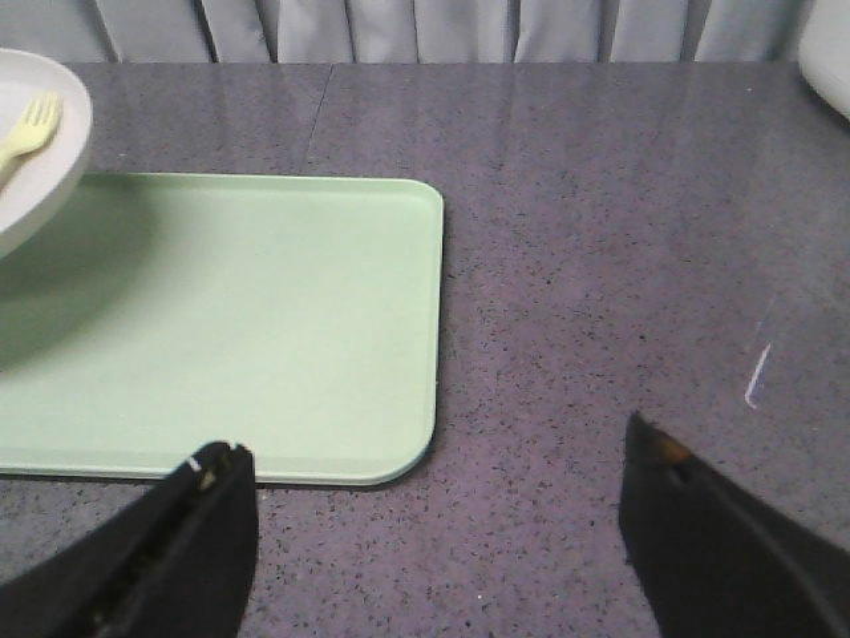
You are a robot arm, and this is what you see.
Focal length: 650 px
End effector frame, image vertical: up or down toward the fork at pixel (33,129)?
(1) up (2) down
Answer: 1
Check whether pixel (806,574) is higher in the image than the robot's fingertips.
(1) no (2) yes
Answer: 1
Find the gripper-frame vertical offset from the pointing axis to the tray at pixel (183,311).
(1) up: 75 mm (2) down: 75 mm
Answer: 2
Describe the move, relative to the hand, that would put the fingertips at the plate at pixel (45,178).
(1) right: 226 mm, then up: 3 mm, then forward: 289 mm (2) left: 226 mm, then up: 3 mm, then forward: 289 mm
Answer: 2
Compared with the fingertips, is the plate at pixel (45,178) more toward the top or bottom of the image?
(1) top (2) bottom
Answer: 1
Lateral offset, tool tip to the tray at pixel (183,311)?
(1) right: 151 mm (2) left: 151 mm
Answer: 2
